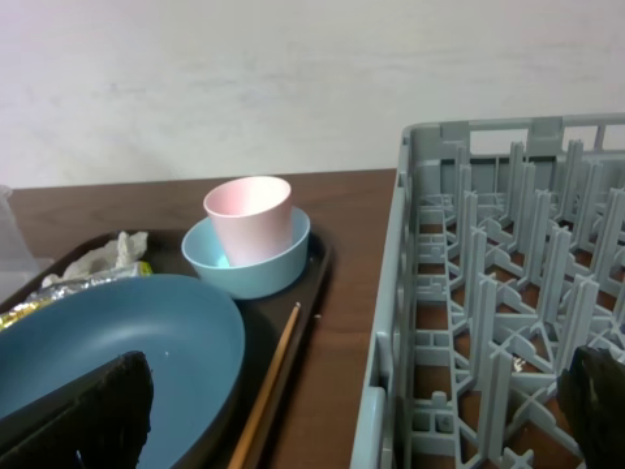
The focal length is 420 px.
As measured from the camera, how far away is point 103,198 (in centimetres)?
65.4

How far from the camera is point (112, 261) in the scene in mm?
443

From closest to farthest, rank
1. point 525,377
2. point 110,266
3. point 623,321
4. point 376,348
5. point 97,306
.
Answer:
1. point 376,348
2. point 525,377
3. point 623,321
4. point 97,306
5. point 110,266

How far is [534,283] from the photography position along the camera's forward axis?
1.076ft

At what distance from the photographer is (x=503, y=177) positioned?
45.2 cm

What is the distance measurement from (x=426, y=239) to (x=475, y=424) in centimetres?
20.0

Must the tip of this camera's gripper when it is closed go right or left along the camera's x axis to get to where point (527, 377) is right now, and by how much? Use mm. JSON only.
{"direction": "right", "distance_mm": 123}

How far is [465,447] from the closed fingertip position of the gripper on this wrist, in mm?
176

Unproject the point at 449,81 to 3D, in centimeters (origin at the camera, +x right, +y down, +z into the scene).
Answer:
(17.8, -19.8, 53.2)

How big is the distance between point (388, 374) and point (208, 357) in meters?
0.173

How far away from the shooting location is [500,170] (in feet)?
1.475

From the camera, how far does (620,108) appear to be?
19.96 inches

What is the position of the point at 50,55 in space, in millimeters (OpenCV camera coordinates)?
(-361, -248, 613)

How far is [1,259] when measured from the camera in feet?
1.444

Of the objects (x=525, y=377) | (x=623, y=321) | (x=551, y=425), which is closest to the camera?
(x=551, y=425)

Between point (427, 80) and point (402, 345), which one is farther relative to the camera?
point (427, 80)

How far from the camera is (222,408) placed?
24.7cm

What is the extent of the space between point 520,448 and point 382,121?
444 millimetres

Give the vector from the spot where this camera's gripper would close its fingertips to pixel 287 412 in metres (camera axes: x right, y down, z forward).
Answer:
(-0.025, 0.083, 0.187)

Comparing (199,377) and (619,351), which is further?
(199,377)

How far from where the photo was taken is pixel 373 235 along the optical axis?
0.456 m

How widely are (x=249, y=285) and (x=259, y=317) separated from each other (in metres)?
0.028

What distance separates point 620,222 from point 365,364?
0.219 m

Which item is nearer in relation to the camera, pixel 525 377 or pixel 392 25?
pixel 525 377

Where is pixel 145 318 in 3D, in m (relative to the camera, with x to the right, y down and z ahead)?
(-0.127, 0.065, 0.336)

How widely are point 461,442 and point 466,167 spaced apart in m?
0.302

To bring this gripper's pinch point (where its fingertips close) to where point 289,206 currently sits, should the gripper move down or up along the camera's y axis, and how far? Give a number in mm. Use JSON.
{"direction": "up", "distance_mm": 58}
